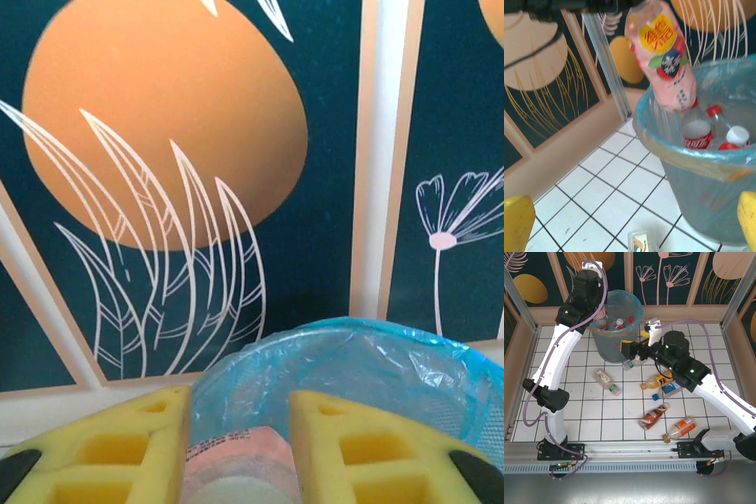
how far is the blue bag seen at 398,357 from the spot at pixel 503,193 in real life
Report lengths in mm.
194 mm

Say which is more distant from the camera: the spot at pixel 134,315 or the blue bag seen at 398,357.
The spot at pixel 134,315

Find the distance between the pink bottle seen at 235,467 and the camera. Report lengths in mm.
113 mm

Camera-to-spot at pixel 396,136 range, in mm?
350 mm

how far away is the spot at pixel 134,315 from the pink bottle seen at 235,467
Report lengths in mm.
368 mm

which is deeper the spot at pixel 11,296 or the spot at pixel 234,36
The spot at pixel 11,296

